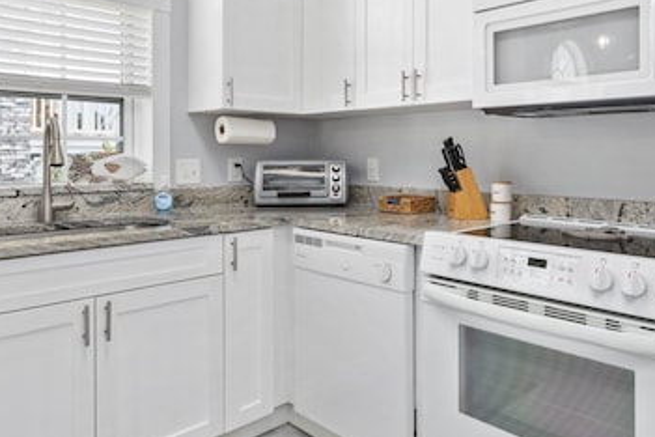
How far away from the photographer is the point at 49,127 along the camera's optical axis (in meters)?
2.16

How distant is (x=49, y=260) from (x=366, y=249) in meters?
1.02

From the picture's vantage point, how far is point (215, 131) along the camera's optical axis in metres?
2.77

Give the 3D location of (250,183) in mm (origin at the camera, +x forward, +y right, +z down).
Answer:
(2928, -400, -194)

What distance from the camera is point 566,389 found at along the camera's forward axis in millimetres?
1451

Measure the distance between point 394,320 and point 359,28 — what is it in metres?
1.34

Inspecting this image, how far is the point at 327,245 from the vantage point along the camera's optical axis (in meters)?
2.14

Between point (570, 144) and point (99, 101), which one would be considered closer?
point (570, 144)

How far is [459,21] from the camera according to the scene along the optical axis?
201cm

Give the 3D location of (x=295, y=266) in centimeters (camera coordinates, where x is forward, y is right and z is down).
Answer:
(231, -12, 19)

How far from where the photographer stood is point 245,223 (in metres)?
2.24

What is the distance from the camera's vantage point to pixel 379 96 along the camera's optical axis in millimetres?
2386

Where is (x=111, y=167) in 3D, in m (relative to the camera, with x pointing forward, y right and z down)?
(2.40, -0.92, -0.23)

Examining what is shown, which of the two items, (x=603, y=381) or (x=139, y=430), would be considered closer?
(x=603, y=381)

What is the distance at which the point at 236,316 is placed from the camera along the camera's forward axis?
7.38 ft

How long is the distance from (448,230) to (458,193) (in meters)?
0.41

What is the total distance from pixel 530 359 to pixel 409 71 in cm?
126

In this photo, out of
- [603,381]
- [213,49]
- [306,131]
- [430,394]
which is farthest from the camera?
[306,131]

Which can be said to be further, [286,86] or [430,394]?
[286,86]

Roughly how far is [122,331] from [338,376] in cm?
80

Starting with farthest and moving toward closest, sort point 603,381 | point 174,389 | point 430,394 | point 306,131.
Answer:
1. point 306,131
2. point 174,389
3. point 430,394
4. point 603,381

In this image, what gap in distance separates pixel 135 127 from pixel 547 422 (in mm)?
2158

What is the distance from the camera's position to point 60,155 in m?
2.17
